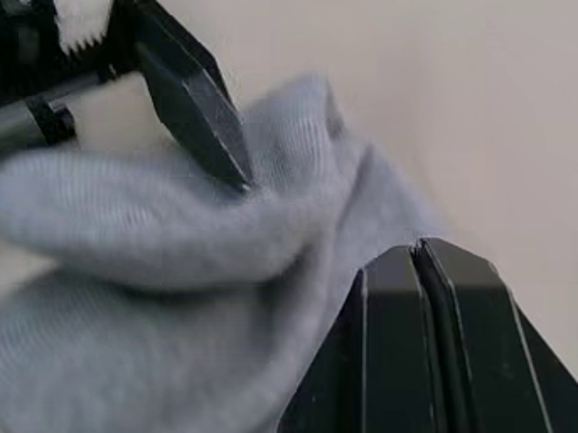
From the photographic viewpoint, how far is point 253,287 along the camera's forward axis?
5.70 inches

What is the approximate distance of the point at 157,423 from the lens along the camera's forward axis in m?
0.126

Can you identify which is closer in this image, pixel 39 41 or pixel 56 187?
pixel 56 187

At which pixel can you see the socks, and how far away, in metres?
(160, 307), 0.136 metres

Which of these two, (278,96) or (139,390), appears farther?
(278,96)

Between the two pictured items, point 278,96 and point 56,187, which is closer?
point 56,187

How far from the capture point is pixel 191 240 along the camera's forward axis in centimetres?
13.2

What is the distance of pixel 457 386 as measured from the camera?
6.2cm

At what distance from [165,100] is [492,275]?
12.2cm

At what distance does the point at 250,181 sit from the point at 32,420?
0.213 feet

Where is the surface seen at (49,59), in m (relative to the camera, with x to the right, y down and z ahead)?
(-0.065, -0.043, 0.191)

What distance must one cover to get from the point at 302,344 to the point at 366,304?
67 millimetres

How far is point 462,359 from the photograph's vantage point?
0.209ft

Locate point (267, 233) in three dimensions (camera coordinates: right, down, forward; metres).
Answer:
(-0.004, 0.003, 0.141)

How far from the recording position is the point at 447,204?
0.183 metres

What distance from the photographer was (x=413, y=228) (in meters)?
0.163

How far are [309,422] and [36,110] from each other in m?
0.155

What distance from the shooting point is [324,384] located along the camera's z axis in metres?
0.068
